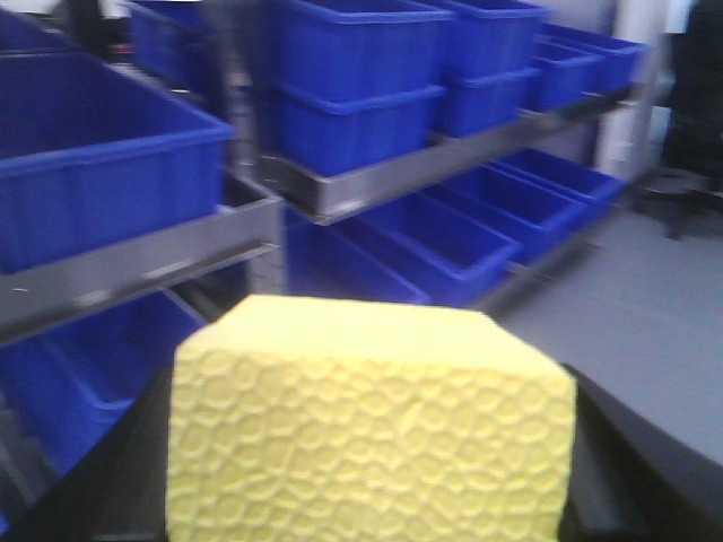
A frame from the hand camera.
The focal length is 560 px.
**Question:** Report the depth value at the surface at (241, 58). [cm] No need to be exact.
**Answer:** 93 centimeters

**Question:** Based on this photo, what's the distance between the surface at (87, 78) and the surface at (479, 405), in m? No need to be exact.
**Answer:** 1.15 meters

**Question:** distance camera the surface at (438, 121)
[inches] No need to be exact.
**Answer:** 55 inches

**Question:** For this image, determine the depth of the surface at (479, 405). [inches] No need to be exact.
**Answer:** 3 inches

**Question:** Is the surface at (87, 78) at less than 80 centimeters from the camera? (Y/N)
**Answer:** N

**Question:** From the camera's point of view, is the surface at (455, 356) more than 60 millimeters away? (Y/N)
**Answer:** Y

